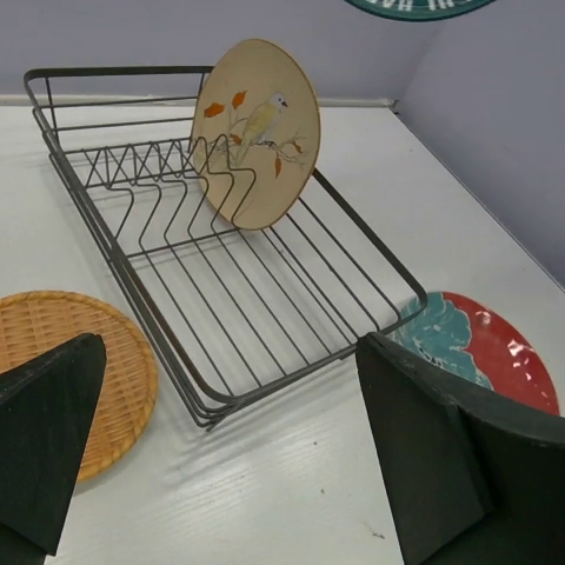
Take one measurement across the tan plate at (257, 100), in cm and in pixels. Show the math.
Real span ≈ 19.7 cm
Edges: (256, 39), (256, 228)
Span in pixels = 228 - 39 = 189 px
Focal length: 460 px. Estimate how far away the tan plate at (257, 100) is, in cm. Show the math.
Distance from the camera = focal length × real span / span in pixels = 460 × 19.7 / 189 = 47.9 cm
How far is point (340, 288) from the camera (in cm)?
56.5
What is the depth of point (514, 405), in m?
0.086
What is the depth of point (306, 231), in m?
0.612
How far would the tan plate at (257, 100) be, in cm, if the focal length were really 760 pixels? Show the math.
Distance from the camera = focal length × real span / span in pixels = 760 × 19.7 / 189 = 79.2 cm
